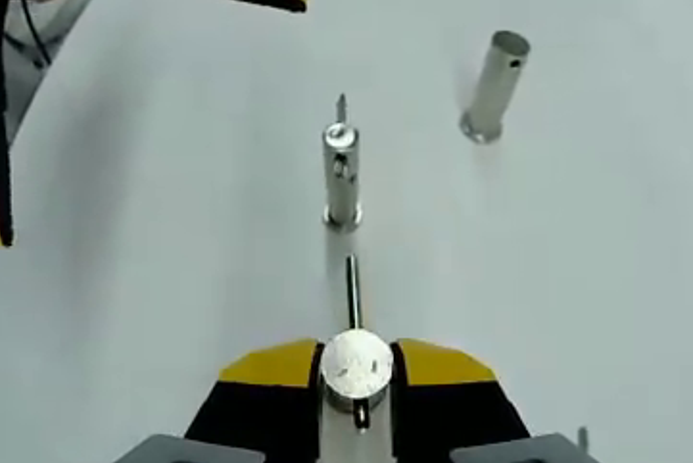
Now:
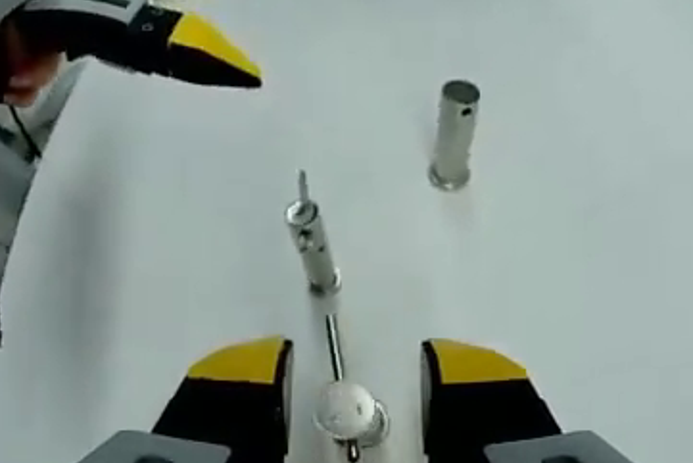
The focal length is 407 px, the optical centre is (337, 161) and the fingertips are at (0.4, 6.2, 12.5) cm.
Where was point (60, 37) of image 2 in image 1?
out of view
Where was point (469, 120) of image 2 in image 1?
[514, 73]
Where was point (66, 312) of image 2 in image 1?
[66, 223]
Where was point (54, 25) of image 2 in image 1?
out of view
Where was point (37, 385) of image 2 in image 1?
[30, 300]
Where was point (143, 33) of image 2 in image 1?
out of view
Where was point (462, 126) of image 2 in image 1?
[505, 78]
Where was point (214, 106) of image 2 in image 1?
[248, 27]
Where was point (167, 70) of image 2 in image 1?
out of view
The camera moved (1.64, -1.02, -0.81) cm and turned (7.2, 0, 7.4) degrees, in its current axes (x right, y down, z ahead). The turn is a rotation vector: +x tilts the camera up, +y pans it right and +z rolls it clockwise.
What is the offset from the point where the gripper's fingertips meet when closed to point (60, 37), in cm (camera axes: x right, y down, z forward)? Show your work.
Match in image 1: out of view, so can't triangulate
Depth ≈ 16.3 cm
Right of the camera ≈ -14.0 cm
Down from the camera ≈ -6.2 cm
Offset = (right, down, depth) − fingertips = (-14.0, -6.2, 16.3) − (0.4, 6.2, 12.5) = (-14.4, -12.4, 3.8) cm
Between the fingers? no
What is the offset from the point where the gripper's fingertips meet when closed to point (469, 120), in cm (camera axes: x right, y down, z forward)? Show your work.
Match in image 1: (514, 73)
Lens distortion: too large to triangulate
Depth ≈ 19.3 cm
Right of the camera ≈ 6.5 cm
Down from the camera ≈ -2.0 cm
Offset = (right, down, depth) − fingertips = (6.5, -2.0, 19.3) − (0.4, 6.2, 12.5) = (6.1, -8.2, 6.8) cm
Between the fingers? no
